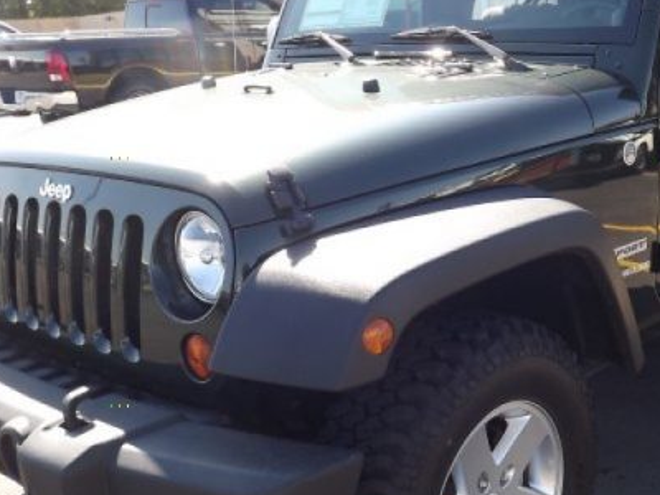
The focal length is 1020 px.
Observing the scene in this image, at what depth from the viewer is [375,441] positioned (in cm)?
225

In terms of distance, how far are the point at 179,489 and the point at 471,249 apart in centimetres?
82

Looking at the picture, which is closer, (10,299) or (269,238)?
(269,238)

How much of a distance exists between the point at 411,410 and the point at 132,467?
2.02 feet

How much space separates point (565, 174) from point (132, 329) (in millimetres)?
1265

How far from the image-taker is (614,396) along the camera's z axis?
4324 mm

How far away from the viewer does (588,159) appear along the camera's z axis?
2.94 m

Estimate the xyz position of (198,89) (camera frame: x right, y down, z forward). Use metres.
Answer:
(-0.44, -0.53, 3.58)

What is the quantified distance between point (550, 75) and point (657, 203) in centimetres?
54

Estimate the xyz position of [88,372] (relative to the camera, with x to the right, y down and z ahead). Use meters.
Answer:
(-0.63, 0.33, 2.73)

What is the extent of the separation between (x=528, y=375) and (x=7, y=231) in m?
1.52

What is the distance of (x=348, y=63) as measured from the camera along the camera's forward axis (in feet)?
11.9

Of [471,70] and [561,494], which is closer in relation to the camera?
[561,494]

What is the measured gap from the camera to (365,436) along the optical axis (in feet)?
7.41

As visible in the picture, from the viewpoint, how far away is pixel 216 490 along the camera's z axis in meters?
2.08

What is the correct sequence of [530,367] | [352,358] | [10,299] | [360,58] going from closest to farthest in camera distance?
[352,358], [530,367], [10,299], [360,58]

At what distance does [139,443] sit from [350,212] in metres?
0.72

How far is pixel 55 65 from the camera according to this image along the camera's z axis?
522 inches

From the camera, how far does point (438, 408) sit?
228 cm

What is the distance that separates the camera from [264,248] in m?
2.31

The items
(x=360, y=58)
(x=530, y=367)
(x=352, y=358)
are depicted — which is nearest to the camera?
(x=352, y=358)

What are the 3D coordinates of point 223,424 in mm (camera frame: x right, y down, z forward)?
(-242, 408, 2355)

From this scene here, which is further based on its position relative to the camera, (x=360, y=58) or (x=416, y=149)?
(x=360, y=58)
